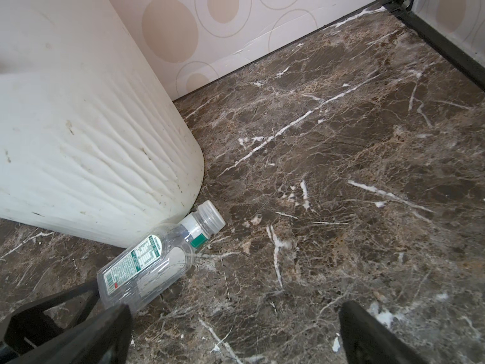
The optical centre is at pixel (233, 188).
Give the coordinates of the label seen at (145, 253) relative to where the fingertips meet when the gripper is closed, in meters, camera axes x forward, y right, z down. (0.160, -0.106, 0.019)
